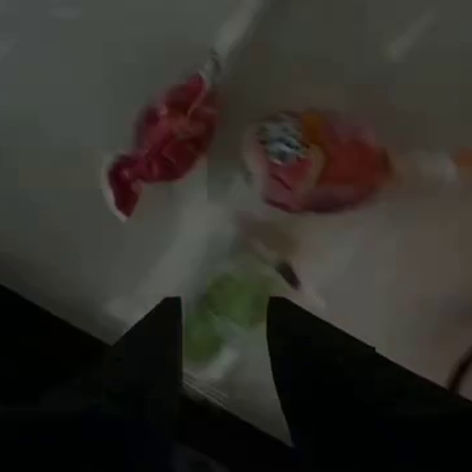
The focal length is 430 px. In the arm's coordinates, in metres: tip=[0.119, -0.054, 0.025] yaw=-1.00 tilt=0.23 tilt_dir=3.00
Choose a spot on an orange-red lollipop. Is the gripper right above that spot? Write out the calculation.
Orange-red lollipop: at (311, 165)
Where the gripper would land: (237, 237)
Gap right in the picture ≈ 0.020 m
Gap up in the picture ≈ 0.028 m
Picture right, in the arm's axes = (cos(yaw), sin(yaw)) = (cos(-1.00), sin(-1.00)) = (0.540, -0.841)
Picture up, in the arm's axes = (-sin(yaw), cos(yaw)) = (0.841, 0.540)
Move = gap right × picture right + gap up × picture up = 0.020 × (0.540, -0.841) + 0.028 × (0.841, 0.540) = (0.034, -0.002) m
New position = tip + move = (0.119, -0.054) + (0.034, -0.002) = (0.153, -0.056) m
Length of the move = √(0.034² + (-0.002)²) = 0.034 m
Lined up (within 0.02 m)? 0.034 ≥ 0.02, so no
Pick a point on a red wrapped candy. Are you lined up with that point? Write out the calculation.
Red wrapped candy: at (159, 138)
Where the gripper would land: (237, 237)
Gap right in the picture ≈ -0.025 m
Gap up in the picture ≈ 0.035 m
Picture right, in the arm's axes = (cos(yaw), sin(yaw)) = (cos(-1.00), sin(-1.00)) = (0.540, -0.841)
Picture up, in the arm's axes = (-sin(yaw), cos(yaw)) = (0.841, 0.540)
Move = gap right × picture right + gap up × picture up = -0.025 × (0.540, -0.841) + 0.035 × (0.841, 0.540) = (0.016, 0.040) m
New position = tip + move = (0.119, -0.054) + (0.016, 0.040) = (0.135, -0.014) m
Length of the move = √(0.016² + 0.040²) = 0.043 m
Lined up (within 0.02 m)? 0.043 ≥ 0.02, so no
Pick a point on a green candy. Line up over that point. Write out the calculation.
Green candy: at (228, 295)
Where the gripper would land: (237, 237)
Gap right in the picture ≈ -0.002 m
Gap up in the picture ≈ -0.026 m
Picture right, in the arm's axes = (cos(yaw), sin(yaw)) = (cos(-1.00), sin(-1.00)) = (0.540, -0.841)
Picture up, in the arm's axes = (-sin(yaw), cos(yaw)) = (0.841, 0.540)
Move = gap right × picture right + gap up × picture up = -0.002 × (0.540, -0.841) + (-0.026) × (0.841, 0.540) = (-0.023, -0.012) m
New position = tip + move = (0.119, -0.054) + (-0.023, -0.012) = (0.096, -0.066) m
Length of the move = √((-0.023)² + (-0.012)²) = 0.026 m
Already lined up (within 0.02 m)? 0.026 ≥ 0.02, so no
